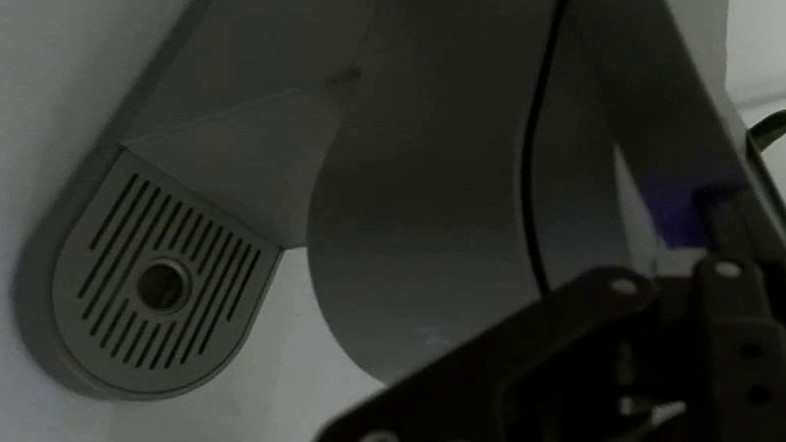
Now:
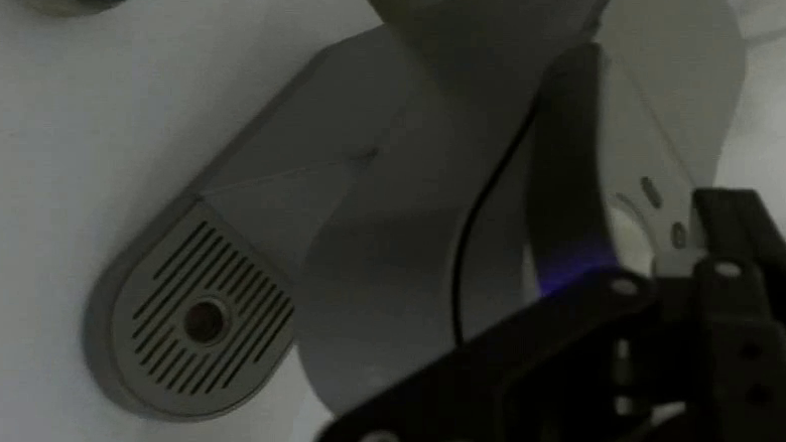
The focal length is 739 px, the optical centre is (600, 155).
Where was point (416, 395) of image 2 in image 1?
on the gripper
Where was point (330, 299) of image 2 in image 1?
[353, 252]
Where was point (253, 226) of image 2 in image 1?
[196, 171]
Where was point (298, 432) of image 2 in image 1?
[286, 383]
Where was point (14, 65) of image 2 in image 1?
out of view
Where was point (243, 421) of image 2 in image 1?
[223, 383]
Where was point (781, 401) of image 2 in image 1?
on the gripper
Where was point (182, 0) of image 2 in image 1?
out of view
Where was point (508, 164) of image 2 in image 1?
[543, 71]
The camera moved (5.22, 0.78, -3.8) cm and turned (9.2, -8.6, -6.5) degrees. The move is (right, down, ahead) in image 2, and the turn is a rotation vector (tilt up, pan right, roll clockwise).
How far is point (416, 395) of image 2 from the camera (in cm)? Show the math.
Match in image 1: it moves with the camera, so can't triangulate
Depth by eye ≈ 9.4 cm
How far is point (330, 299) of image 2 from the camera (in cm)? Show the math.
Match in image 1: (353, 252)
Lens distortion: small
Corrected for the turn = (353, 252) rotated by (-9.2, 8.6, 6.5) degrees = (450, 347)
Disparity in x = 450 − 330 = 120 px
Pixels from centre = 450 − 600 = -150 px
Depth = (focal length × move right − pixels from centre × move ahead) / disparity = (739 × 5.22 − (-150) × (-3.8)) / 120 = (3857.58 − 570) / 120 = 3287.58 / 120 = 27.4 cm
